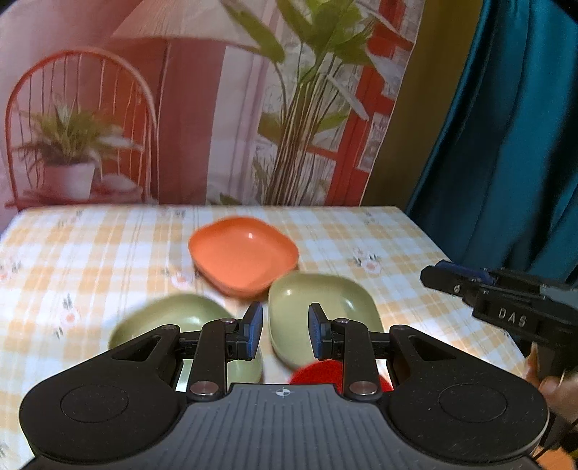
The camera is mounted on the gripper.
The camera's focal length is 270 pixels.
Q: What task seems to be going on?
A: Picking up or arranging bowls
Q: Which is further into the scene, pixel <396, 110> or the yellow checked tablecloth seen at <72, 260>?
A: pixel <396, 110>
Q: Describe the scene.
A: A black two-fingered gripper reaches over a table covered with a checked, fruit-patterned cloth holding several green, orange and red bowls. Behind the table are potted plants, a rounded chair back and a pinkish wall. A teal curtain hangs on the right, next to part of another black robotic device.
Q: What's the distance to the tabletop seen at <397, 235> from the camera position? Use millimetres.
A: 530 millimeters
